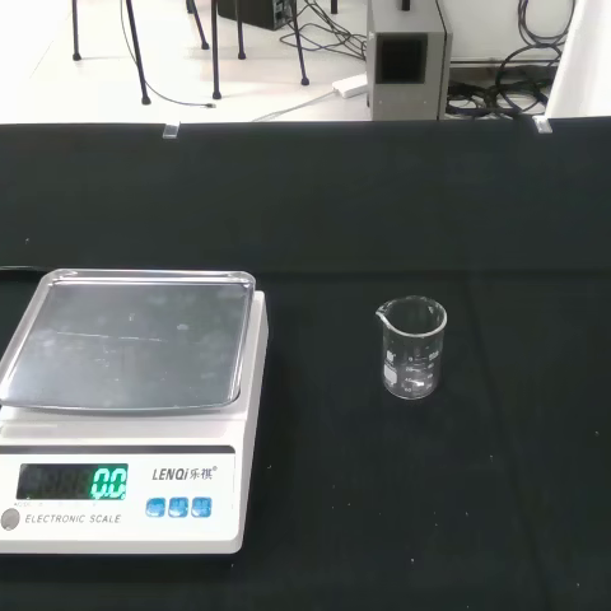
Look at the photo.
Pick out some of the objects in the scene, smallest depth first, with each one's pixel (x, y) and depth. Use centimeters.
1. clear glass beaker: [413, 327], 67.2 cm
2. gray metal box: [407, 52], 223.9 cm
3. white power strip: [355, 85], 268.6 cm

